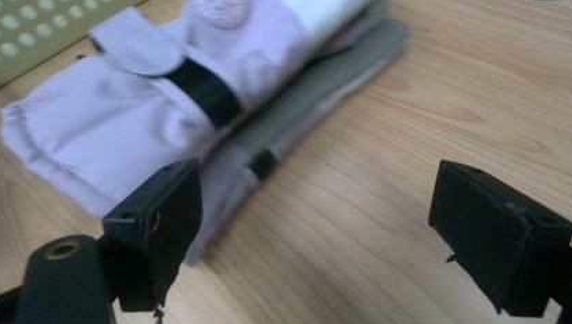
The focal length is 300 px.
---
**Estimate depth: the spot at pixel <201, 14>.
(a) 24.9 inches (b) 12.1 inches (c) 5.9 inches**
c

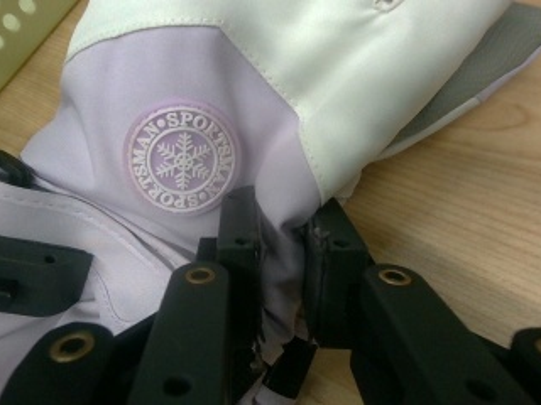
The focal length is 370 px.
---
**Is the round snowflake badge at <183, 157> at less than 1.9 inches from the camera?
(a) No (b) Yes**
a

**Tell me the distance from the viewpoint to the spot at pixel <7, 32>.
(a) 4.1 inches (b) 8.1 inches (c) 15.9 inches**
b

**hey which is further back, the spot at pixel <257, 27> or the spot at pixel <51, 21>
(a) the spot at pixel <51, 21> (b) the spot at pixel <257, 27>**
a

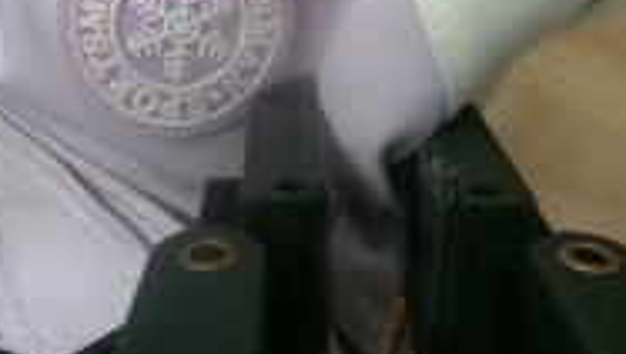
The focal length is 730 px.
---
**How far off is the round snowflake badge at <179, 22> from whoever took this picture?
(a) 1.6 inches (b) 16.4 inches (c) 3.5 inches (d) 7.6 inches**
c

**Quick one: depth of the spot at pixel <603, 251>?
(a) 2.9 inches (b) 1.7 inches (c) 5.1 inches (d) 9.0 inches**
a

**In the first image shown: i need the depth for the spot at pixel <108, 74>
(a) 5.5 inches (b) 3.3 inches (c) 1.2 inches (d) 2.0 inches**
a

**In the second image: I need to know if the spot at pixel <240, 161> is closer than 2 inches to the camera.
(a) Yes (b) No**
b

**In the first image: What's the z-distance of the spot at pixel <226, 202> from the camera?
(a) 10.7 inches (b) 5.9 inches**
b

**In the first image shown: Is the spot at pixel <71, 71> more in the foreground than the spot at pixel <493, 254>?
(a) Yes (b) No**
b

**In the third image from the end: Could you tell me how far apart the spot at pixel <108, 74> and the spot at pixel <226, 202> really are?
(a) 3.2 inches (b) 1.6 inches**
a

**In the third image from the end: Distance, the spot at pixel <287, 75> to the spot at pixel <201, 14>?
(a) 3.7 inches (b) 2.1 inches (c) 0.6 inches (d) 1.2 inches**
b

